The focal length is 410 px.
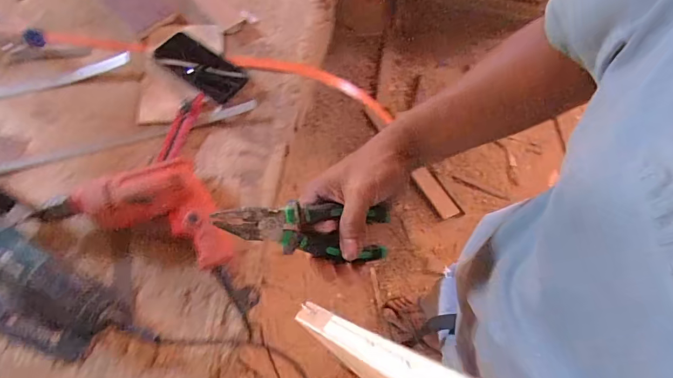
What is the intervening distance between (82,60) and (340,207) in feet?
2.01

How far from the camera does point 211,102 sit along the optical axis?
66.5 cm

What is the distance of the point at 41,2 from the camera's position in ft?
2.45

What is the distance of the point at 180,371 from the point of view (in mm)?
507

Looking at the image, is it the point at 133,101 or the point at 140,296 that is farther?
the point at 133,101

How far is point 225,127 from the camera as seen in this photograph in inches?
25.96

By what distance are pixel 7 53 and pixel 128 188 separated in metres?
0.40

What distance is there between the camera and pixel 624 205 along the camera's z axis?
0.22 metres

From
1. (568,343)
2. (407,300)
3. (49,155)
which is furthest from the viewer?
(407,300)

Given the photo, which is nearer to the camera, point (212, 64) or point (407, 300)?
point (212, 64)

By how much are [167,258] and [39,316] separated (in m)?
0.17

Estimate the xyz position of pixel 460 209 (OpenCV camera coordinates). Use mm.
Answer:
(460, 75, 1541)

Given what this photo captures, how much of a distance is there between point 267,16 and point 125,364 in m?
0.61

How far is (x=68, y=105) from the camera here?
0.66 meters

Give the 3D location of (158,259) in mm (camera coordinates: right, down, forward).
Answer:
(-246, 97, 559)

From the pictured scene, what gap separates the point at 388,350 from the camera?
0.23 meters

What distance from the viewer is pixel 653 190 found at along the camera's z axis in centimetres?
20.4

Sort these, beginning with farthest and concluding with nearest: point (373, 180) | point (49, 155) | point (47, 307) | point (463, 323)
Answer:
point (49, 155) > point (47, 307) > point (463, 323) > point (373, 180)

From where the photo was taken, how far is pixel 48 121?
650mm

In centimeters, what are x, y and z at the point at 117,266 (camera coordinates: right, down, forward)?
(-29.9, 10.5, 55.0)

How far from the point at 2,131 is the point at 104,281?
0.33 metres

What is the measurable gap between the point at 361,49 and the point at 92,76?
1.23 meters

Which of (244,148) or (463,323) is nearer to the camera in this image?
(463,323)
